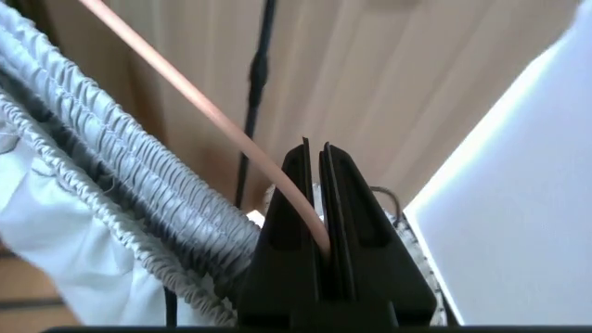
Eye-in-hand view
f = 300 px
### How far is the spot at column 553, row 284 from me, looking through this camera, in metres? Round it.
0.72

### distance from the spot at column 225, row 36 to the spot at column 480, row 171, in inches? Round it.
32

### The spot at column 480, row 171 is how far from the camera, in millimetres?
911

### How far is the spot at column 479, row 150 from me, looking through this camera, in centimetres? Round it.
91

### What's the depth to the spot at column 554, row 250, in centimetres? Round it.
72

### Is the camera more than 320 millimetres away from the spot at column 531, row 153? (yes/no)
yes

